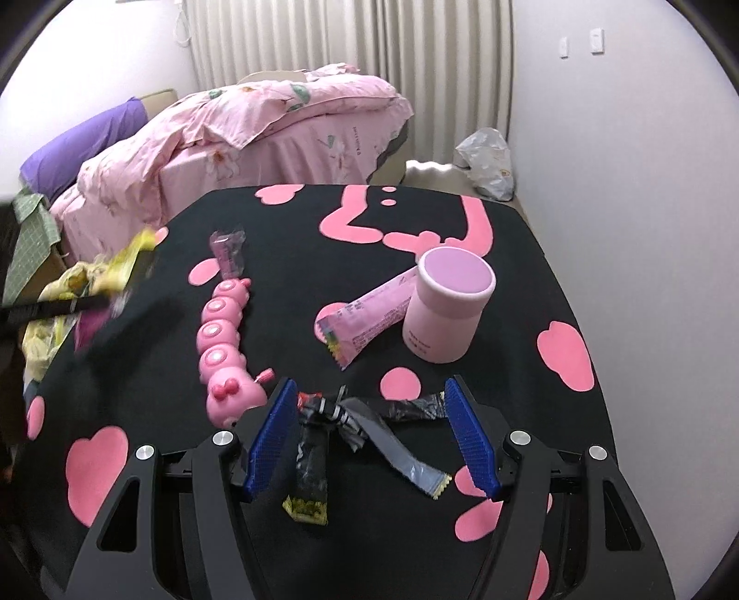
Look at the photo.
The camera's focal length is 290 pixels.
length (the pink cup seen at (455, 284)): 7.9 centimeters.
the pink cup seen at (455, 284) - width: 4.5 centimeters.
